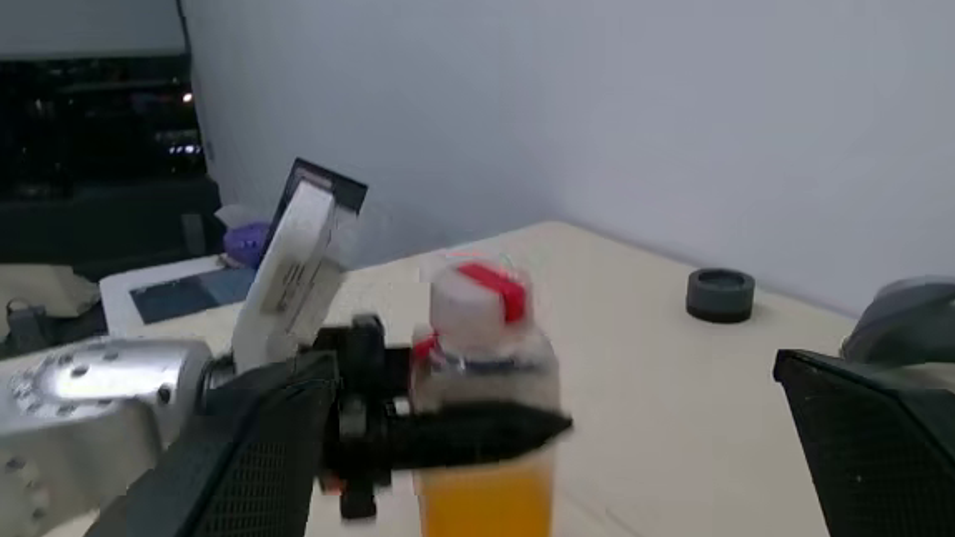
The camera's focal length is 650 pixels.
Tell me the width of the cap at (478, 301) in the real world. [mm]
around 35 mm

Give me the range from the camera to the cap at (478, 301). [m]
around 0.225 m

